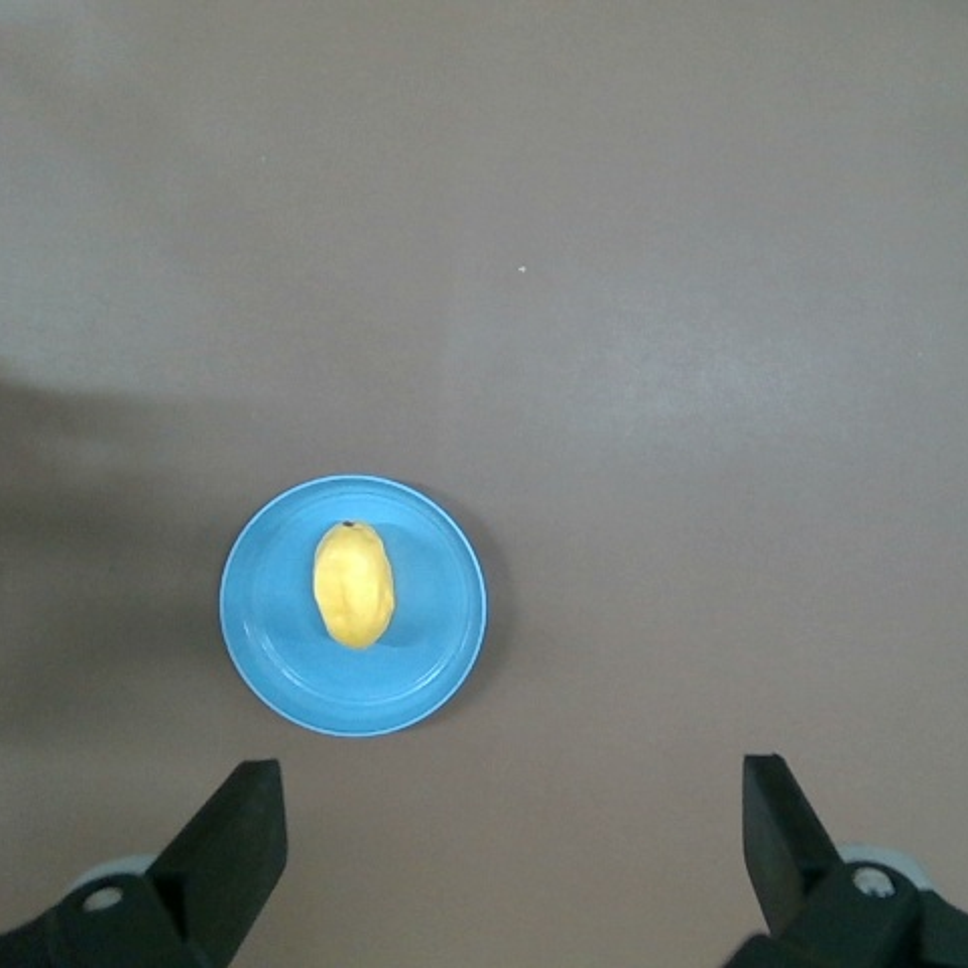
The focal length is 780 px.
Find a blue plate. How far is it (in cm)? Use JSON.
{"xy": [339, 690], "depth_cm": 59.8}
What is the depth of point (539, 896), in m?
0.622
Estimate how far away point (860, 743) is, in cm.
62.2
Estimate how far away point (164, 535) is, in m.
0.595
